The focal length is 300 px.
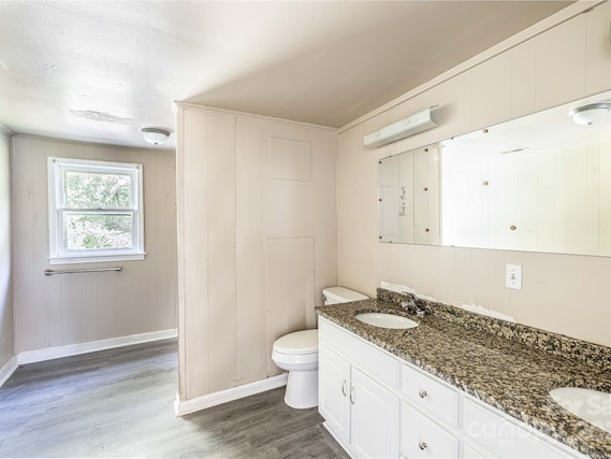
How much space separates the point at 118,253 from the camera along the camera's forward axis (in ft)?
11.4

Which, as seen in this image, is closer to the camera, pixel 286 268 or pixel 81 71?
pixel 81 71

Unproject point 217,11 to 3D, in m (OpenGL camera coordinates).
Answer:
(-0.36, 0.91, -1.25)

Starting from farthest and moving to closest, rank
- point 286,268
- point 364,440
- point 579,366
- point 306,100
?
point 286,268
point 306,100
point 364,440
point 579,366

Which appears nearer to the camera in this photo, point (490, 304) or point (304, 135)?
point (490, 304)

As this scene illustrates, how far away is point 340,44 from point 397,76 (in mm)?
499

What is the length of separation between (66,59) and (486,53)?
223 cm

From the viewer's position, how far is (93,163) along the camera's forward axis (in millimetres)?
3342

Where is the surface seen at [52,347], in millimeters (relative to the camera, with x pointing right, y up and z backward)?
(-2669, -1248, -3215)

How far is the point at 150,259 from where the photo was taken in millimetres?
3627

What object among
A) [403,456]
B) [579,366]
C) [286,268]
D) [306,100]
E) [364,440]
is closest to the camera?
[579,366]

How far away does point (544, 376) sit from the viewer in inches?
40.8

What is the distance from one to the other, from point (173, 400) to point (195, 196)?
164 centimetres

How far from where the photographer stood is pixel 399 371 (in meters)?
1.35

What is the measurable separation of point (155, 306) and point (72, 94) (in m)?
2.48

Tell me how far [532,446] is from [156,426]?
2243mm

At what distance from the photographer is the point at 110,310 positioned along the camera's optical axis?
345 centimetres

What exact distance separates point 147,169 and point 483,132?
11.4 ft

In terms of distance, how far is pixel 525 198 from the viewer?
1384 mm

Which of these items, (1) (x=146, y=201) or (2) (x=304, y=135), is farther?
(1) (x=146, y=201)

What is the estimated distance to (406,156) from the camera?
204 centimetres

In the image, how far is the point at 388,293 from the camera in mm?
2188

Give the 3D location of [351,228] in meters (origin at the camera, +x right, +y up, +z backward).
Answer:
(0.42, 0.01, -2.65)
